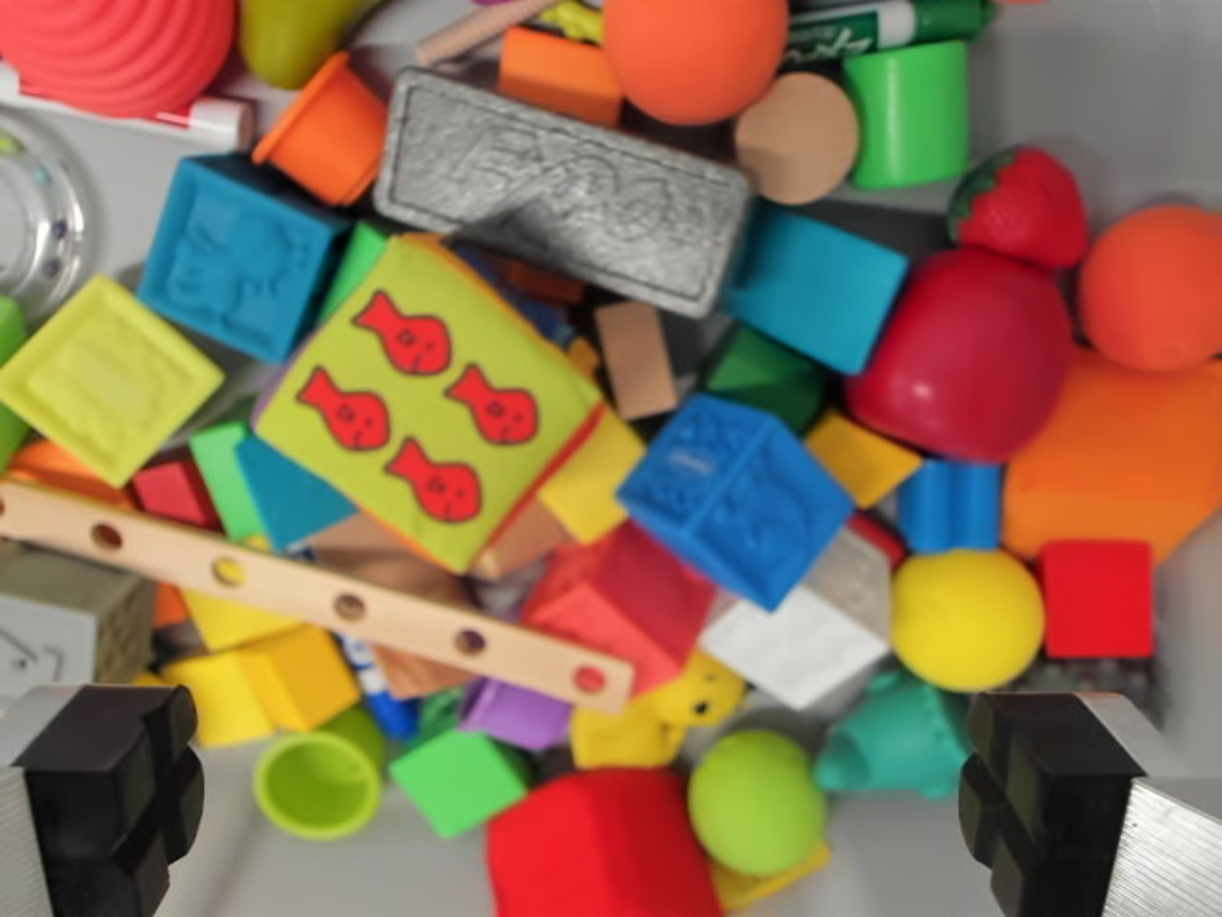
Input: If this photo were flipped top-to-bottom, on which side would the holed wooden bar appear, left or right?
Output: left
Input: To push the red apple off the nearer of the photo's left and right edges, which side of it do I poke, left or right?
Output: left
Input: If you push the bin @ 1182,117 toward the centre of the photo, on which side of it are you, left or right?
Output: right
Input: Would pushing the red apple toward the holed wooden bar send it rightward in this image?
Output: no
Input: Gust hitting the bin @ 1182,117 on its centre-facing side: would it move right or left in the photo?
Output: right
